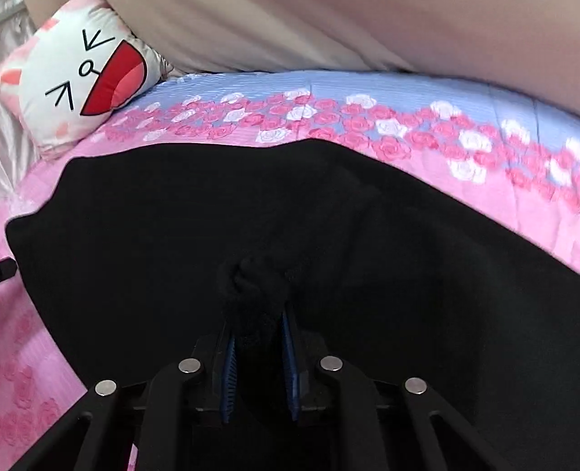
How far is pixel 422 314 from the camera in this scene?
0.12 metres

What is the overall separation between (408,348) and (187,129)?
30.1cm

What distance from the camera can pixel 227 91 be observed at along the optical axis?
344mm

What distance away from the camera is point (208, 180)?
214mm

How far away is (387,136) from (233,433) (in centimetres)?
25.2

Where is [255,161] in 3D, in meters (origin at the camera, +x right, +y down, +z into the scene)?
(-0.027, -0.059, 0.218)

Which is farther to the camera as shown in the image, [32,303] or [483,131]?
[483,131]

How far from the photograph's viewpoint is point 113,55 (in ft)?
1.34

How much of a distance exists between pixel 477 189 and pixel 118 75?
63.8 cm

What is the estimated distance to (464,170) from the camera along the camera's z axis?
0.20m

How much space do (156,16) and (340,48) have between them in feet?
1.22

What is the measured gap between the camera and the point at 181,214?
190 mm

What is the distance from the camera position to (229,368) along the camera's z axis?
0.08 meters

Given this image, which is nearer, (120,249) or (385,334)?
(385,334)

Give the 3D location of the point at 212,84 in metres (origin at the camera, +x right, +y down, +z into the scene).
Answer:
(-0.115, -0.239, 0.378)

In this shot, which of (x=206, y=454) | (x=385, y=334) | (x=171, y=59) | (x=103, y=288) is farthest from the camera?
(x=171, y=59)

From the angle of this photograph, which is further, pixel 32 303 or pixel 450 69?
pixel 450 69

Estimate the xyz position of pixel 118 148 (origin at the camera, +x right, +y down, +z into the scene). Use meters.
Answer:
(-0.215, -0.114, 0.295)

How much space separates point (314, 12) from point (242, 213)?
0.30 m

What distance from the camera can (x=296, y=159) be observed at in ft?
0.70

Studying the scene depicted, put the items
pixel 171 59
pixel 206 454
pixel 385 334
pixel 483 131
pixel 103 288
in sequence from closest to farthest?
pixel 206 454, pixel 385 334, pixel 103 288, pixel 483 131, pixel 171 59

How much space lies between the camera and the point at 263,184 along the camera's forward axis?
198 mm

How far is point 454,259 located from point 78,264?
25.5cm
